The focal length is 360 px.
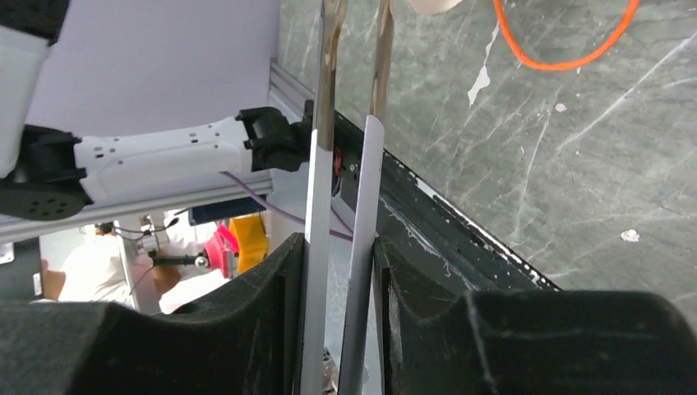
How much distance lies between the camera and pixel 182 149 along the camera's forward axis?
0.444 m

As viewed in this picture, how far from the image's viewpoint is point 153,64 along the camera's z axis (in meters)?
0.649

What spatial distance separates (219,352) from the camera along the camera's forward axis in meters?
0.052

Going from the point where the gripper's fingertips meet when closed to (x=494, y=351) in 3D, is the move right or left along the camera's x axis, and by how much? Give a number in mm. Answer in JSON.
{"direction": "right", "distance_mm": 18}

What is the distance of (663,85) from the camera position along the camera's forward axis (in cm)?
22.3

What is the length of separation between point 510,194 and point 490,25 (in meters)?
0.154

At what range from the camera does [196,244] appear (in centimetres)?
104.9

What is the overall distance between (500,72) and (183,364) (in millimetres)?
337

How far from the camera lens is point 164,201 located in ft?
2.469

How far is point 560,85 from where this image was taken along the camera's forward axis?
0.902 feet

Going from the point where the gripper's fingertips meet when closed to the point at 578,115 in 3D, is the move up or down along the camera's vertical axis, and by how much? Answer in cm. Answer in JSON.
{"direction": "up", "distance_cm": 7.9}

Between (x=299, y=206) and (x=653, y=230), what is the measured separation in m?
0.590

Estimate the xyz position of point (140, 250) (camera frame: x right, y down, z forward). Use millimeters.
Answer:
(-592, 151, 975)

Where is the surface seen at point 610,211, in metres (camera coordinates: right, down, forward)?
(0.188, 0.012, 0.261)

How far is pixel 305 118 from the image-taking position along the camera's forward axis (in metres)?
0.628

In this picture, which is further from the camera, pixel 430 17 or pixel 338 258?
pixel 338 258

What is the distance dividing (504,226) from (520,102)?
11.5 cm

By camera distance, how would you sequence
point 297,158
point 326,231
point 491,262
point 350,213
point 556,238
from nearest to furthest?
point 326,231 < point 556,238 < point 491,262 < point 297,158 < point 350,213

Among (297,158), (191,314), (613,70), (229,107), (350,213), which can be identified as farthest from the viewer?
(229,107)

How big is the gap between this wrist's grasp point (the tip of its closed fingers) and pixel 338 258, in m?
0.462

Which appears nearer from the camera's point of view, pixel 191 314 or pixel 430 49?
pixel 191 314

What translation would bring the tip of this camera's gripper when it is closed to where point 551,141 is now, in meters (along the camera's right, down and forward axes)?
(0.166, -0.063, 0.139)

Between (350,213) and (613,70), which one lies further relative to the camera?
(350,213)

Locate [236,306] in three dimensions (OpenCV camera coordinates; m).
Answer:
(-0.024, 0.023, 0.073)

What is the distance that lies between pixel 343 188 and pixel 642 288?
0.403m

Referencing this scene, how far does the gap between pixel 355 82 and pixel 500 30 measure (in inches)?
9.44

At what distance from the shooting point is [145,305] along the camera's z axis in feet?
3.349
